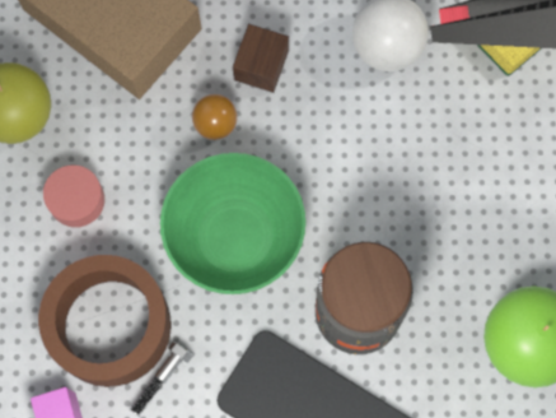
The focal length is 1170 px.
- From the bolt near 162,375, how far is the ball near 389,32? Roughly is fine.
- 35 centimeters
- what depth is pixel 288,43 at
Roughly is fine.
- 103 centimeters
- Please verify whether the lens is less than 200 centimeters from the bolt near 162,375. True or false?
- true
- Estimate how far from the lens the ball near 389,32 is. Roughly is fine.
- 99 centimeters
